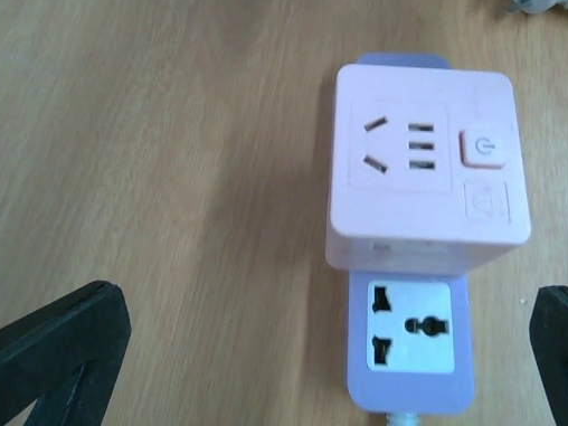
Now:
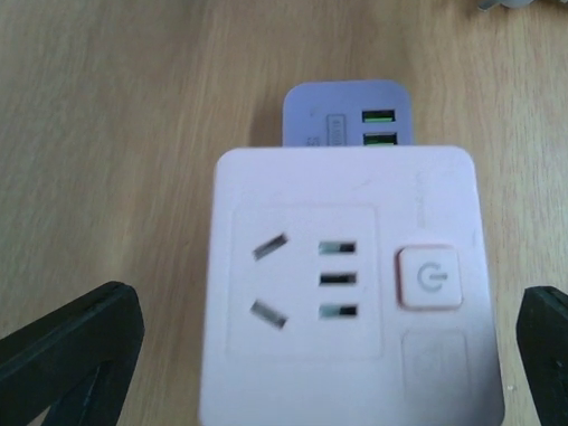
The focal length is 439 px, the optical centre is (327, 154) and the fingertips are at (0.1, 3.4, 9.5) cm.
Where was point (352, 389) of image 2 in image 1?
[431, 210]
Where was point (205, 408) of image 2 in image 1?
[335, 215]
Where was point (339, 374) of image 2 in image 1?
[422, 201]
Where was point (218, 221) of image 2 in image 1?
[340, 106]
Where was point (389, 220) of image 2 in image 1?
[455, 114]
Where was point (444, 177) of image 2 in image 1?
[491, 90]
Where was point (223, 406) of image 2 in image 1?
[346, 214]
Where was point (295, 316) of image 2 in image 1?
[393, 166]
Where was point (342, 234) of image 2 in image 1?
[424, 119]
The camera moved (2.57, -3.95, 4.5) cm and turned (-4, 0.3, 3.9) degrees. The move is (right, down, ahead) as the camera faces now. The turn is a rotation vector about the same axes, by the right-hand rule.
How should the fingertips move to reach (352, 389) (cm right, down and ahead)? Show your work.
In image 1: (431, 210)
Lens distortion: small
Without the rotation = (431, 210) rotated by (4, -0.3, -3.9) degrees = (430, 172)
Shift in y = 172 - 389 = -217 px
Pixels from centre = 172 - 154 = 18 px
Depth = (focal length × move down - pixels from centre × move ahead) / shift = (439 × (-3.95) - 18 × 4.5) / (-217) = (-1734.05 - 81) / (-217) = -1815.05 / (-217) = 8.4 cm
Right of the camera = (x - centre x) × depth / focal length = (352 - 327) × 8.4 / 439 = 0.5 cm
Down from the camera = (y - centre y) × depth / focal length = (389 - 154) × 8.4 / 439 = 4.5 cm
From the fingertips = (right, down, depth) - fingertips = (0.5, 4.5, 8.4) - (0.1, 3.4, 9.5) = (0.4, 1.1, -1.1) cm
If I closed now, would that point be between the fingertips? yes
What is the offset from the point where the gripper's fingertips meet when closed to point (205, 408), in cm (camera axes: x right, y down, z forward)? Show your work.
In image 1: (335, 215)
Lens distortion: small
Without the rotation = (335, 215) rotated by (4, -0.3, -3.9) degrees = (336, 183)
Shift in y = 183 - 408 = -225 px
Pixels from centre = 183 - 154 = 29 px
Depth = (focal length × move down - pixels from centre × move ahead) / shift = (439 × (-3.95) - 29 × 4.5) / (-225) = (-1734.05 - 130.5) / (-225) = -1864.55 / (-225) = 8.3 cm
Right of the camera = (x - centre x) × depth / focal length = (205 - 327) × 8.3 / 439 = -2.3 cm
Down from the camera = (y - centre y) × depth / focal length = (408 - 154) × 8.3 / 439 = 4.8 cm
From the fingertips = (right, down, depth) - fingertips = (-2.3, 4.8, 8.3) - (0.1, 3.4, 9.5) = (-2.4, 1.4, -1.2) cm
If I closed now, would that point be between the fingertips? maybe
